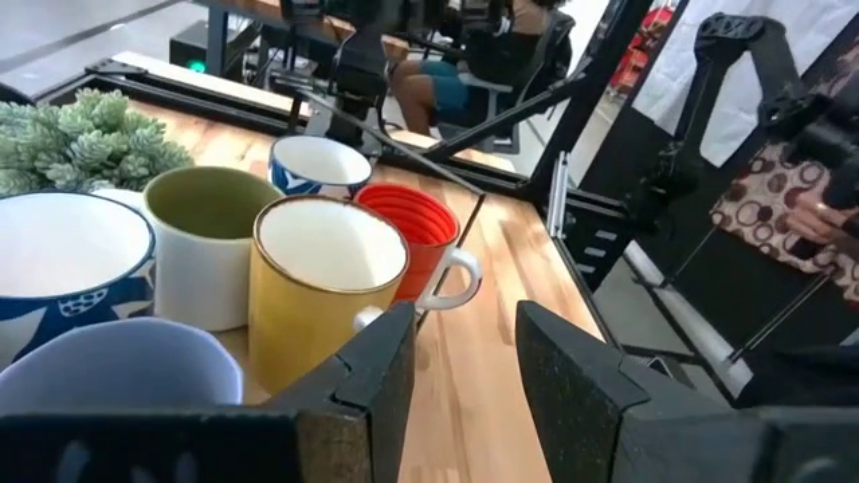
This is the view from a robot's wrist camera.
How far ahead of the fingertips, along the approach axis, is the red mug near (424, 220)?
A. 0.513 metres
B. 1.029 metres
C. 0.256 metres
C.
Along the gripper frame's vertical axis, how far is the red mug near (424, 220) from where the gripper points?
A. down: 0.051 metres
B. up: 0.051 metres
A.
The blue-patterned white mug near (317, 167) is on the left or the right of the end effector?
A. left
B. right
A.
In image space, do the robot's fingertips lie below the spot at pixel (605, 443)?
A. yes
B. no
B.
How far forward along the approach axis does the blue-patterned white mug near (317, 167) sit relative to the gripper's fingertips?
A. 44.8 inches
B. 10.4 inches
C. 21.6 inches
B.
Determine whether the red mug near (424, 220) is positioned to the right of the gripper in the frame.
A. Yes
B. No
B.
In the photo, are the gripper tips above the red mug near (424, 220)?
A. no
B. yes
A.
